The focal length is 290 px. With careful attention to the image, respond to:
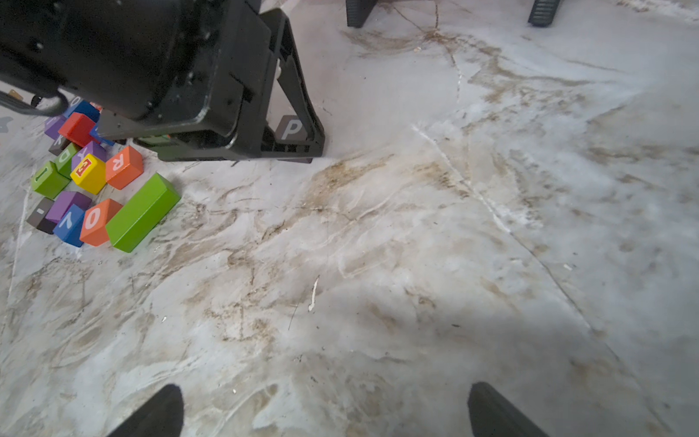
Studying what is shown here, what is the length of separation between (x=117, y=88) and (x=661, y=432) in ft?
0.710

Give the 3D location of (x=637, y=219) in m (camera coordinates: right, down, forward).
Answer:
(0.122, 0.001, 0.135)

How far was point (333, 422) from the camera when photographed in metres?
0.132

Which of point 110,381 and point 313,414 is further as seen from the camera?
point 110,381

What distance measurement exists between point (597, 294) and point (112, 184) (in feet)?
1.189

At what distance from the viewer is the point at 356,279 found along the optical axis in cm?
16.0

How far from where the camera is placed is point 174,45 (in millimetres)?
103

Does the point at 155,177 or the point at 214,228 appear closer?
the point at 214,228

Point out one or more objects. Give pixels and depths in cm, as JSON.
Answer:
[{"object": "green bar", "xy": [143, 211], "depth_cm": 22.1}]

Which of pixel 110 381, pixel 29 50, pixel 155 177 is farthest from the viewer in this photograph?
pixel 155 177

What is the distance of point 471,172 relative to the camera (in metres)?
0.169

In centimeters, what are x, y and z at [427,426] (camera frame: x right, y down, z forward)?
(3.2, 8.1, 12.2)

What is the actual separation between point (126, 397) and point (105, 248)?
0.428ft

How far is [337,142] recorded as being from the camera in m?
0.210

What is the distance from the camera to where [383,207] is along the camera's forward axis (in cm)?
17.5

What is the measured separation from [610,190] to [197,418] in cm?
23.1

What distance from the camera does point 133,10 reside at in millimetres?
92

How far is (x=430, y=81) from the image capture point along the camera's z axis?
20.8 centimetres
